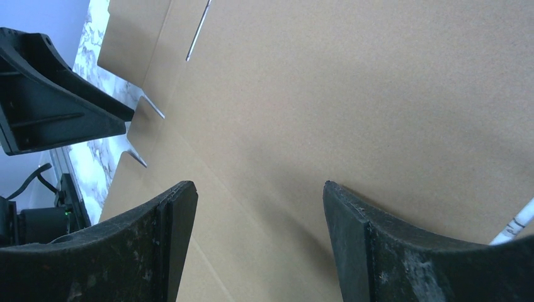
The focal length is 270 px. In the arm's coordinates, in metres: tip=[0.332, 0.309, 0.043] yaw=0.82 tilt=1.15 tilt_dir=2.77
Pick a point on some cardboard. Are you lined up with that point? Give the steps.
Cardboard: at (364, 94)
Where the gripper would land, going straight down: (290, 187)
Offset right in the image ≈ 0.050 m
Offset up in the image ≈ 0.048 m
Image right, in the arm's axes = (cos(yaw), sin(yaw)) = (cos(0.82), sin(0.82)) = (0.682, 0.731)
Image up, in the arm's axes = (-sin(yaw), cos(yaw)) = (-0.731, 0.682)
Move = offset right · image right + offset up · image up = 0.050 · (0.682, 0.731) + 0.048 · (-0.731, 0.682) = (-0.001, 0.069) m
New position = tip + move = (0.332, 0.309) + (-0.001, 0.069) = (0.331, 0.378) m
Length of the move = √((-0.001)² + 0.069²) = 0.069 m
Lined up (within 0.02 m)? 0.069 ≥ 0.02, so no
